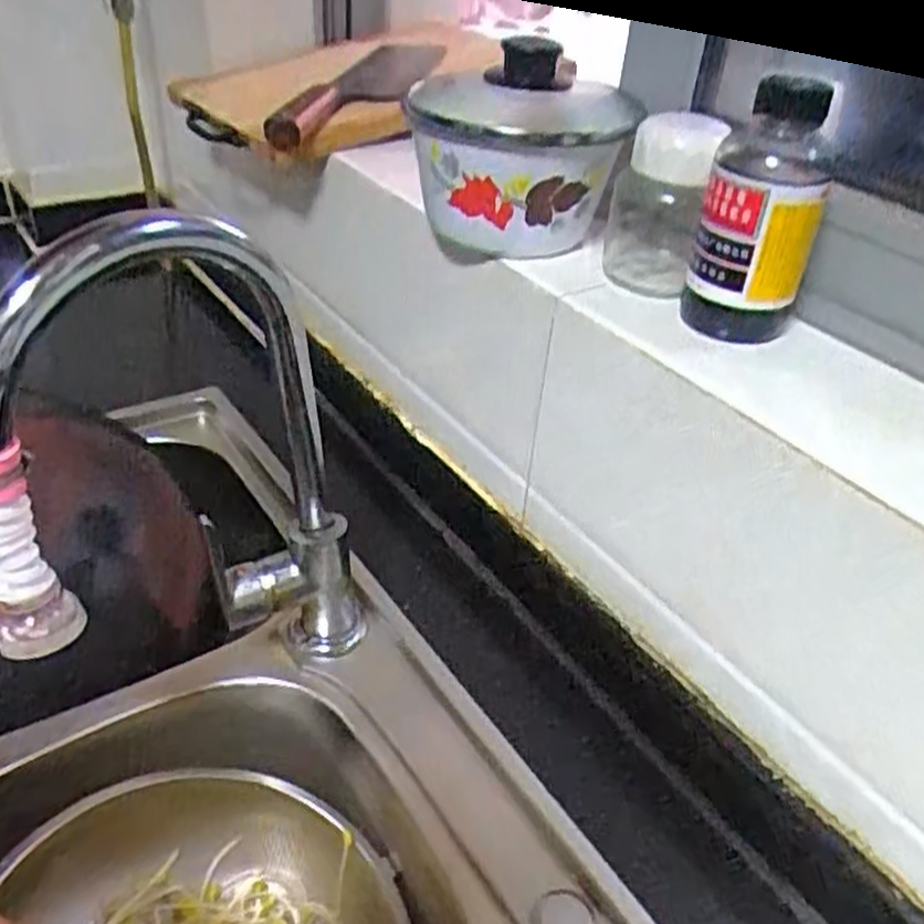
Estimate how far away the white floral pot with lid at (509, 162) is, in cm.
58.8
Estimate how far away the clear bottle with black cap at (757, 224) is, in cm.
48.3
